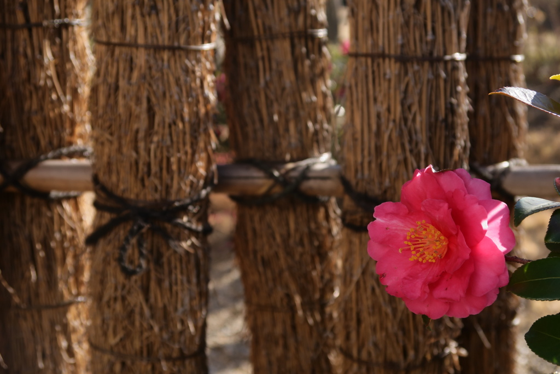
camera distance the black rope located at column 144, row 223 minus the pink camellia flower located at column 442, row 243: 30.6cm
3D distance between the black rope located at column 144, row 223 and the pink camellia flower located at column 442, row 243: 37.9cm
more distant: the spot at pixel column 254, row 259 or the flower center: The spot at pixel column 254, row 259
camera range to the pink petal located at column 486, row 267: 50.5cm
farthest of the spot at pixel column 113, row 36 and the spot at pixel column 240, row 35: The spot at pixel column 240, row 35
the spot at pixel column 1, row 72 depth (from camera): 96.3cm
Euclidean the flower center located at column 425, row 242–the pink petal located at column 486, row 267: 4.1cm
